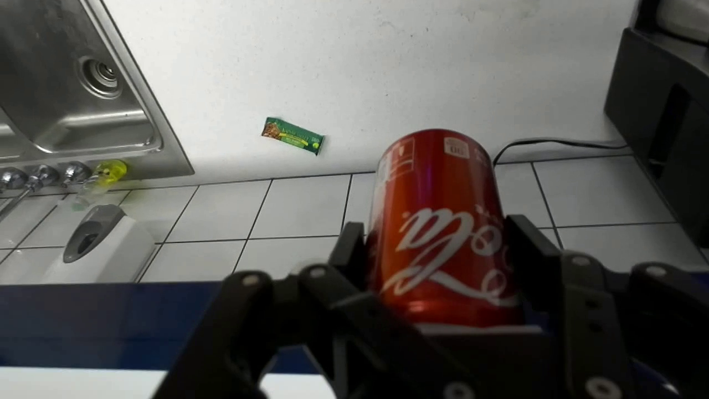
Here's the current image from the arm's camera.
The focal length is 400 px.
How far does the red can @ 434,188 lie from the point of view of this shot (mm)? Use a full sentence.

The range from the camera to the red can @ 434,188 is 151mm.

In this image, which is closer: the cabinet @ 99,325 or the spot at pixel 631,82? Use a full sentence.

Of the cabinet @ 99,325 and the spot at pixel 631,82, the shallower in depth is the cabinet @ 99,325.

Range to the spot at pixel 239,306 (mm)? Use a full sentence.

The camera sees the spot at pixel 239,306 at a depth of 104mm.

How far would I have to move to get from the red can @ 434,188 to the cabinet @ 99,325 in a straight line (mm)? Use a full sentence.

The 3D distance between the red can @ 434,188 and the cabinet @ 99,325 comes to 290mm.

